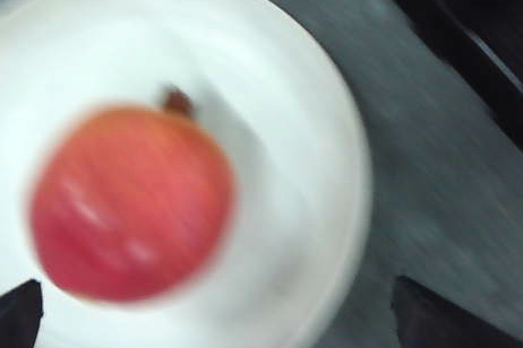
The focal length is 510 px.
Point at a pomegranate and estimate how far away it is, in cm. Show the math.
Pixel: (131, 205)
Opposite edges: (40, 262), (217, 145)
Apparent size = √((217 − 40)² + (262 − 145)²) = 212 px
Actual size ≈ 7.5 cm
Depth = focal length × actual size / apparent size = 510 × 7.5 / 212 = 18.0 cm
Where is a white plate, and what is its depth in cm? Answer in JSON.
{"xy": [99, 35], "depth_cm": 24.5}
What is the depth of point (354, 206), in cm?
20.8
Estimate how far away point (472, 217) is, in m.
0.224
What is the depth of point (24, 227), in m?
0.235
